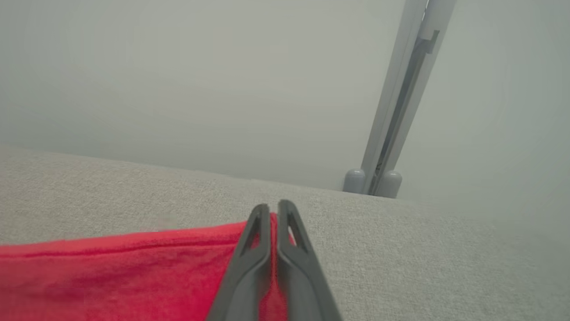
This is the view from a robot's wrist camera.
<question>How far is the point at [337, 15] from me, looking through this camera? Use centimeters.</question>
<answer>It's about 46.9 centimeters away.</answer>
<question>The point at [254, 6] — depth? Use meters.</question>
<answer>0.474 meters or so.</answer>
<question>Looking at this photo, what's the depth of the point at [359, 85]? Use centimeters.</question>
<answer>Roughly 51.7 centimeters from the viewpoint.</answer>
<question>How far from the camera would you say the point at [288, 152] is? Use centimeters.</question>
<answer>59.7 centimeters.</answer>
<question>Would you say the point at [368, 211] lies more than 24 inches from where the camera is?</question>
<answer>No.</answer>
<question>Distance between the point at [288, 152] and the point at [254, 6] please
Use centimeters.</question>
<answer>Around 26.4 centimeters, point to point.</answer>
